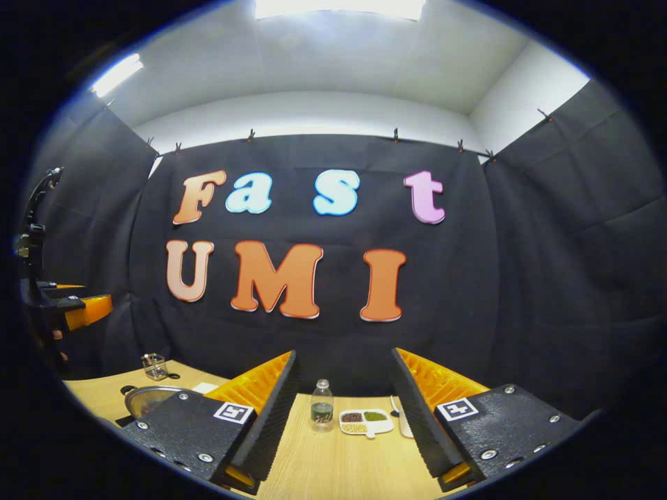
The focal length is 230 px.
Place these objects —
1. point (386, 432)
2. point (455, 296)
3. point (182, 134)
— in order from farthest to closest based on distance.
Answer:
point (182, 134) > point (455, 296) > point (386, 432)

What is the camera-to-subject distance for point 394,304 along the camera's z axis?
32.37 inches

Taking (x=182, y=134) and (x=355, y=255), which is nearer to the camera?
(x=355, y=255)

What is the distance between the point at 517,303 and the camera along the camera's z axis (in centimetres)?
66.2

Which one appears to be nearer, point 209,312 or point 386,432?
point 386,432

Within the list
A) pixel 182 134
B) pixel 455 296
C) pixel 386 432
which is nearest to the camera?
pixel 386 432

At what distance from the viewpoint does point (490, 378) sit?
2.173ft

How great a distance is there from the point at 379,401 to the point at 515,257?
84.0cm

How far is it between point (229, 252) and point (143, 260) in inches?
22.45

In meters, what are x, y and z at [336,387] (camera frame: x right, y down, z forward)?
(0.012, 0.611, 0.754)

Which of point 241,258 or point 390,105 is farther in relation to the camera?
point 390,105

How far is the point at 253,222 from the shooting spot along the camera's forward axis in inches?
36.26

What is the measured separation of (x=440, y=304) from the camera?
0.808 m

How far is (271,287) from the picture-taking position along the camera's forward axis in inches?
33.78

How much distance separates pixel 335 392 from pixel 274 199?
94.7 cm

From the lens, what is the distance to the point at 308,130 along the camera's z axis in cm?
118.8

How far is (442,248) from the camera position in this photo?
864mm

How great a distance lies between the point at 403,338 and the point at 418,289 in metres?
0.223

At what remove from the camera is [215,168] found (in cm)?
99.8

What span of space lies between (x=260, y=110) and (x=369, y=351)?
1.734 metres

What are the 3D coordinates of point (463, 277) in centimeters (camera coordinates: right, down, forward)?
(53.4, 11.5, 82.5)

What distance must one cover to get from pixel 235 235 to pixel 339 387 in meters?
0.834

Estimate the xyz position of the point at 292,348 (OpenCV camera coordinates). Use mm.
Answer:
(-159, 427, 802)
